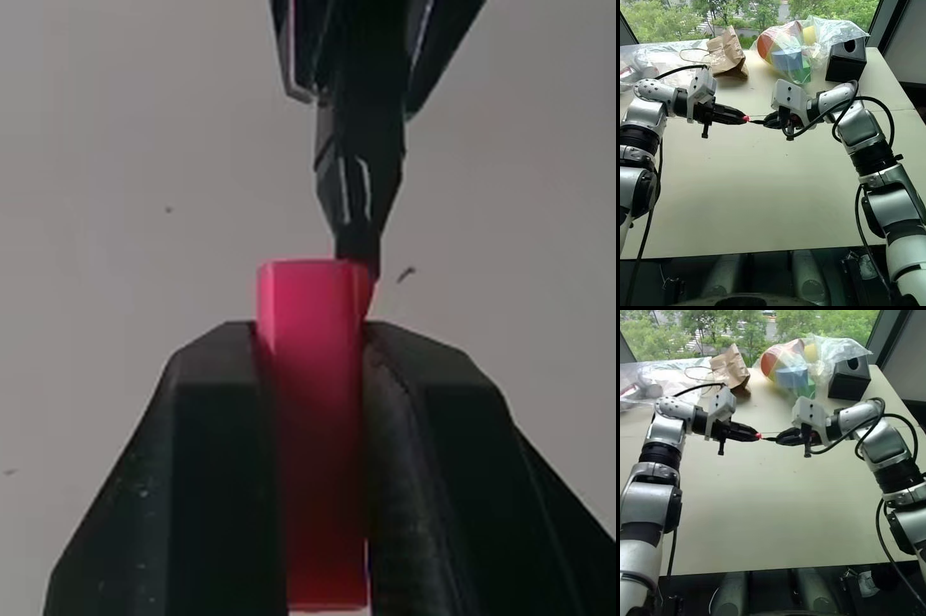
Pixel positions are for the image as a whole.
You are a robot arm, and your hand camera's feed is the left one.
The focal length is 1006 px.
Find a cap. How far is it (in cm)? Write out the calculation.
Pixel: (312, 427)
Endpoints: (309, 609), (314, 260)
Apparent size = √((314 - 309)² + (609 - 260)²) = 349 px
Real size ≈ 3.2 cm
Distance = focal length × real size / apparent size = 1006 × 3.2 / 349 = 9.2 cm
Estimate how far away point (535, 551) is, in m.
0.065
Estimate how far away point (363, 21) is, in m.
0.120
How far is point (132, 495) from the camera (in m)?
0.071
